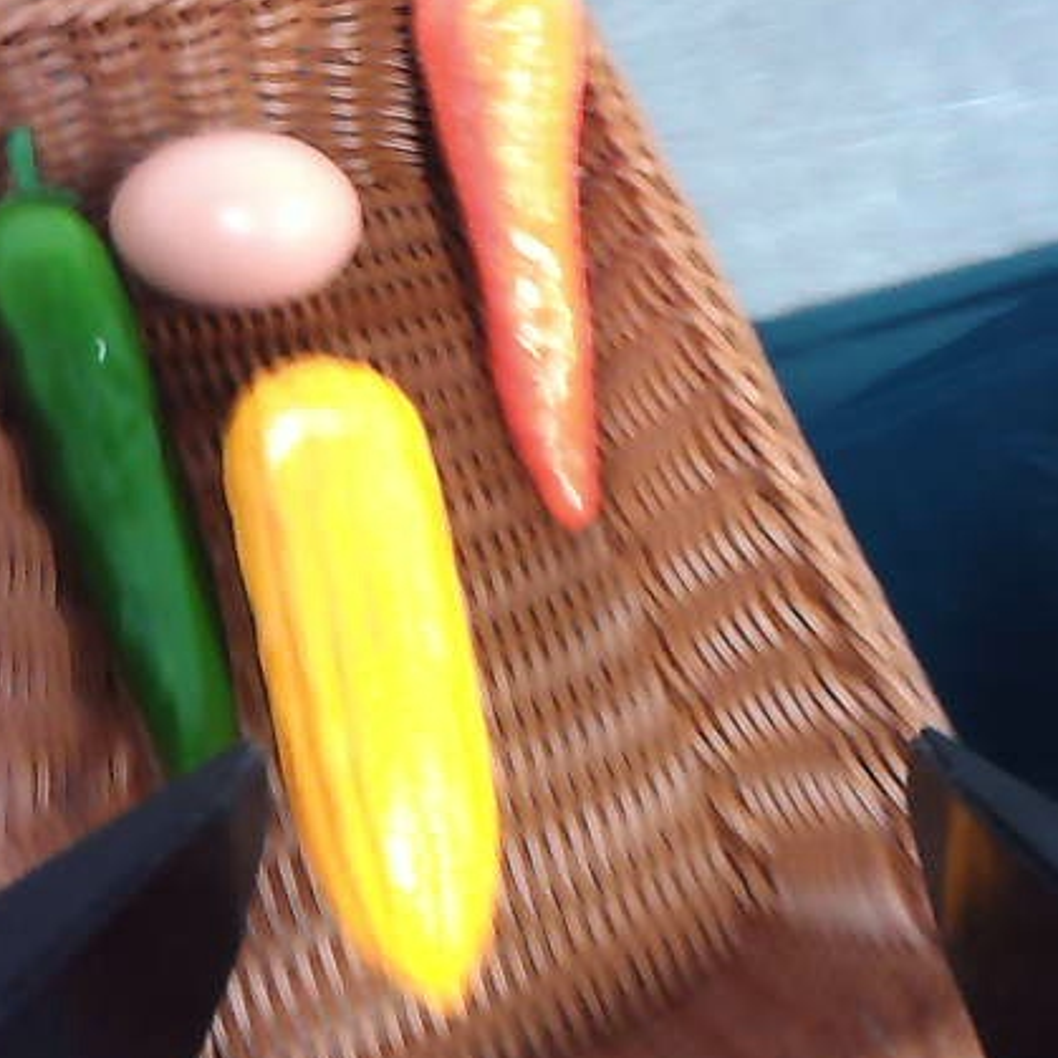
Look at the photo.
**Can you tell how far the peach-coloured egg is from the camera?
[a] 16 cm [b] 28 cm**
b

**What's the minimum gripper opening that fits around the peach-coloured egg?
[a] 4 cm [b] 2 cm**
a

**What would the peach-coloured egg measure tip to tip?
[a] 12 cm [b] 6 cm**
b

**Which one is less deep in the scene, the carrot or the corn?
[a] the carrot [b] the corn**
b

**Where along the depth axis is the green vegetable, counting from the camera?
[a] 41 cm [b] 26 cm**
b

**Report the depth value at the wicker basket.
[a] 28 cm [b] 8 cm [c] 15 cm**
a

